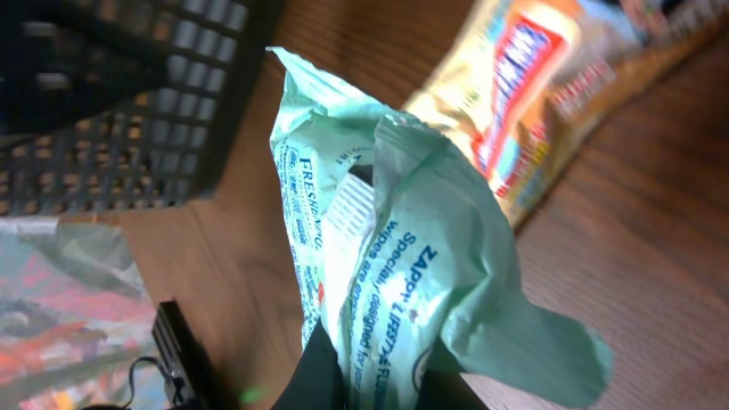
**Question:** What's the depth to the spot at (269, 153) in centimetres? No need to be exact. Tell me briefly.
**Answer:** Depth: 43 centimeters.

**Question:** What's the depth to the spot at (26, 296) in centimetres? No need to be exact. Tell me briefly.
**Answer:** Depth: 79 centimeters.

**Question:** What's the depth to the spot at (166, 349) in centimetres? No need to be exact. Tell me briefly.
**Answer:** Depth: 53 centimeters.

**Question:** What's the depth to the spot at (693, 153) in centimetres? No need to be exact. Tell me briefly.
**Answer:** Depth: 18 centimeters.

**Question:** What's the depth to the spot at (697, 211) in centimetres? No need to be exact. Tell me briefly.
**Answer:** Depth: 18 centimeters.

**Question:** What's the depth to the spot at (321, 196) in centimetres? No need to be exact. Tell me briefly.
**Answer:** Depth: 9 centimeters.

